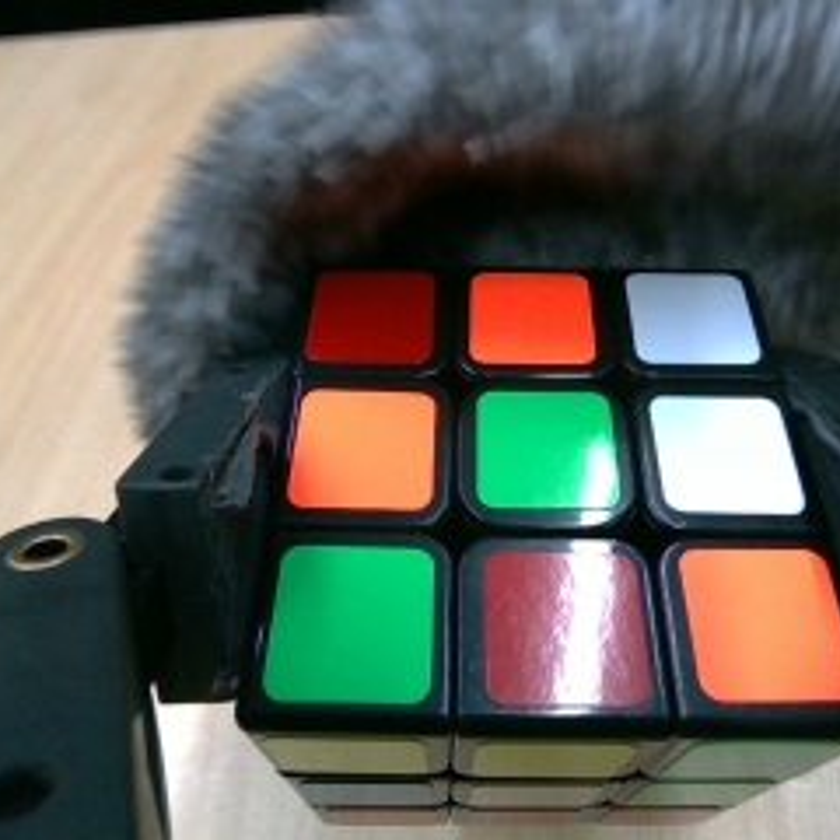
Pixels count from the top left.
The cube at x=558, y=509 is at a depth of 0.08 m.
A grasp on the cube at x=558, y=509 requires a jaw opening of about 0.02 m.
